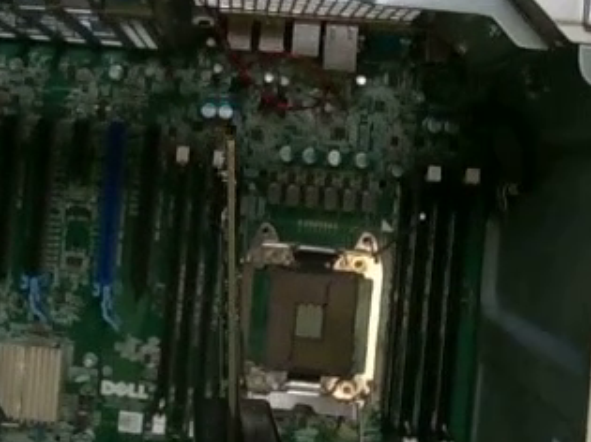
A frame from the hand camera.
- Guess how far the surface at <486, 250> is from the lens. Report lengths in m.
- 0.432 m
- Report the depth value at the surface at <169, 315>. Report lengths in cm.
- 42.1 cm
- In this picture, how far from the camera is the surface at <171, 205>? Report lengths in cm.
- 41.7 cm
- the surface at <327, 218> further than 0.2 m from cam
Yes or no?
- yes
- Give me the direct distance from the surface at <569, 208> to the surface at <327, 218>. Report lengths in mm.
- 138 mm
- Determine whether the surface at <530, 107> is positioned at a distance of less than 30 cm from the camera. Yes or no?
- no
